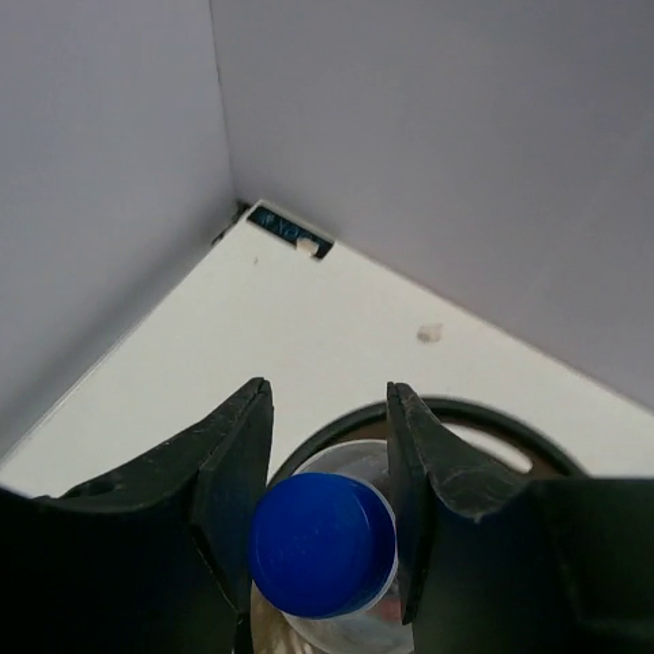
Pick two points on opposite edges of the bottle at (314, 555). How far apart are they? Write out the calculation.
True size: about 2.8 cm
Edge pixels: (249, 564), (395, 545)
Size in the image = sqrt((395 - 249)^2 + (564 - 545)^2) = 147 px
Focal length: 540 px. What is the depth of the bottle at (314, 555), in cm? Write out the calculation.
Distance = focal length * true size / size in the image = 540 * 2.8 / 147 = 10.3 cm
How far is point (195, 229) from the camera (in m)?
0.646
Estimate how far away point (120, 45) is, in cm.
41.7
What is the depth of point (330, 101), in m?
0.490
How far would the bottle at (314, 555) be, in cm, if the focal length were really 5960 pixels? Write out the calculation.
Distance = focal length * true size / size in the image = 5960 * 2.8 / 147 = 113.5 cm
